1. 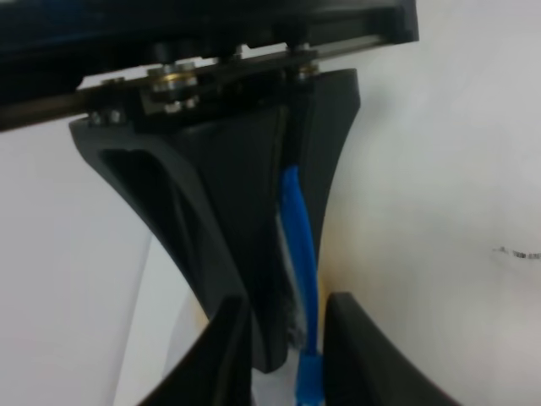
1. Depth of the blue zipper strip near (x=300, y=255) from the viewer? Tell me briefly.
Roughly 0.124 m.
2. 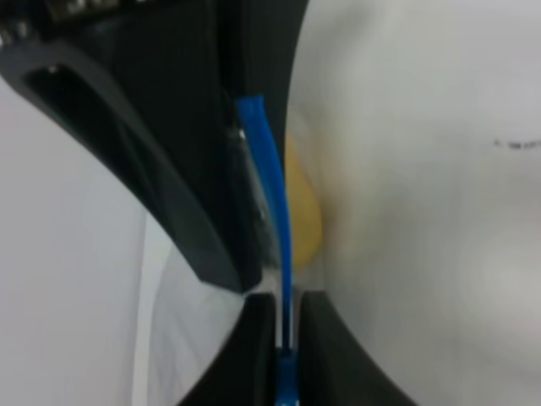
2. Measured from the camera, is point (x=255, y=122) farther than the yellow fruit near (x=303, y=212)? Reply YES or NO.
NO
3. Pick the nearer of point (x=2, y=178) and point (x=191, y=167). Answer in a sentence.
Point (x=191, y=167) is closer.
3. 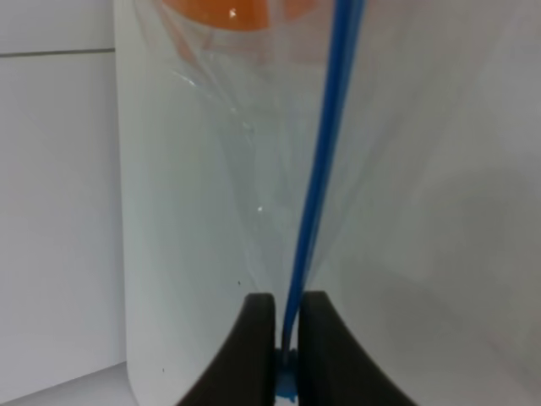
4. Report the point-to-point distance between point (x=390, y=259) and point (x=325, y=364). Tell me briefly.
Somewhere around 0.143 m.
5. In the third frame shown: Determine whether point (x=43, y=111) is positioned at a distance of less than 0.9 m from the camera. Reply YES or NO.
YES
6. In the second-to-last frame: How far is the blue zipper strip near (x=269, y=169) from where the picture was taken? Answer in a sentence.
The blue zipper strip near (x=269, y=169) sits about 0.112 m away.
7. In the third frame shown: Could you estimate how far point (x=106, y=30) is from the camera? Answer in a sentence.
It's roughly 0.428 m from the lens.
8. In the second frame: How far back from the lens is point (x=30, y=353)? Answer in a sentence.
It's about 0.487 m away.
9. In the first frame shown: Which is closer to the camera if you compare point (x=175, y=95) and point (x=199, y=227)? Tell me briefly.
point (x=175, y=95)
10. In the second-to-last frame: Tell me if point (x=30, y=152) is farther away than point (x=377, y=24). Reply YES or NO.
YES
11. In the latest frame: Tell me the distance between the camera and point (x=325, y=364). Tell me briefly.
Depth: 0.090 m.
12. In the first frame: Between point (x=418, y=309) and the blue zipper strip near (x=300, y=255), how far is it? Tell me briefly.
approx 0.153 m
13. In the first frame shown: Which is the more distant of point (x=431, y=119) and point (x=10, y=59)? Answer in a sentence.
Point (x=431, y=119) is further away.
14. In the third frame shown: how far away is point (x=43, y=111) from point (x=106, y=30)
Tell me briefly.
0.086 m
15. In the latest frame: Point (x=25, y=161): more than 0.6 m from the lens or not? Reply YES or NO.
NO
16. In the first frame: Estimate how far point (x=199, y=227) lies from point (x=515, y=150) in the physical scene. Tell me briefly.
Straight line: 0.163 m.
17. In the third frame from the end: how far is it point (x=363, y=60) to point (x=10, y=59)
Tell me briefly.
0.257 m or so.
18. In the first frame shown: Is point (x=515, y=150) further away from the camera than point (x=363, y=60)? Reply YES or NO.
NO
